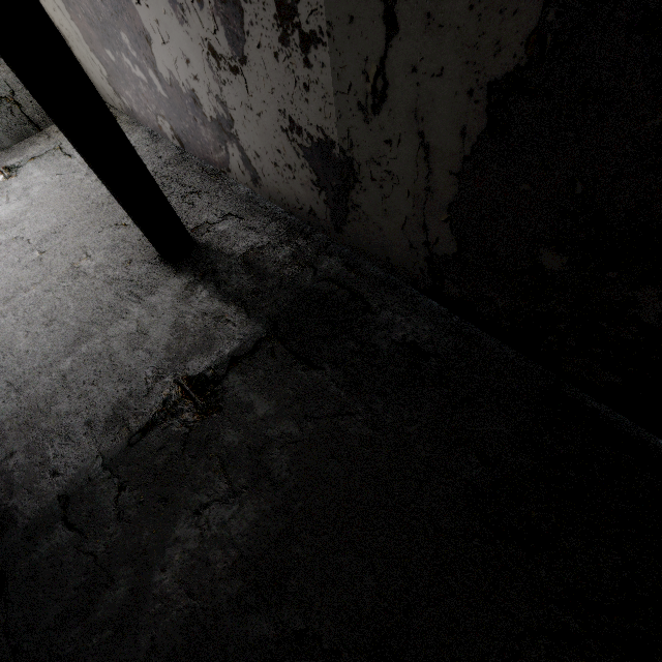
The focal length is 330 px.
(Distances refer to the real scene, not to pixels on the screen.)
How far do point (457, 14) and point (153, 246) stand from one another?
4866 millimetres

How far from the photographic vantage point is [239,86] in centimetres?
425

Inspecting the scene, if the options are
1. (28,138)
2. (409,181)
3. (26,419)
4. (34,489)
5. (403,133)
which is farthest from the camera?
(28,138)

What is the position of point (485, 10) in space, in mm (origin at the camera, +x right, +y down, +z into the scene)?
(939, -1944, 2010)

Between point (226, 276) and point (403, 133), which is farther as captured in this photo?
point (226, 276)

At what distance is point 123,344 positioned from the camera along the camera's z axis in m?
4.71

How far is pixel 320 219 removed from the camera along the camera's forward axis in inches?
201

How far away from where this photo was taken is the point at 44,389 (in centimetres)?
450

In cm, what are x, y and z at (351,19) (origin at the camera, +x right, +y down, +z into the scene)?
(16, -248, 263)

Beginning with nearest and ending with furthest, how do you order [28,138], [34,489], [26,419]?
[34,489]
[26,419]
[28,138]

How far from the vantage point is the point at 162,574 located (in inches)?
128

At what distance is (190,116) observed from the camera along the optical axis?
5844mm

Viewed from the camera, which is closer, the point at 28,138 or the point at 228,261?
the point at 228,261

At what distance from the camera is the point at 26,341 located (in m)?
4.96

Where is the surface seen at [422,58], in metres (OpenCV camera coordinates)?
(0.68, -2.02, 2.45)

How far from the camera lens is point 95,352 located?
15.4 feet

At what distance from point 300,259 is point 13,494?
457 centimetres

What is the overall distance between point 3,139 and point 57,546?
9.71 metres

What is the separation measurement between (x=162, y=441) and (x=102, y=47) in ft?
25.4

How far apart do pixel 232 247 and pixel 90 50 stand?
6.05 m

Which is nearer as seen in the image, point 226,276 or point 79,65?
point 79,65

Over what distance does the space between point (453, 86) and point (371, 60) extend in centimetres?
78

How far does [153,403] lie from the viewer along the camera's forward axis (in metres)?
4.19
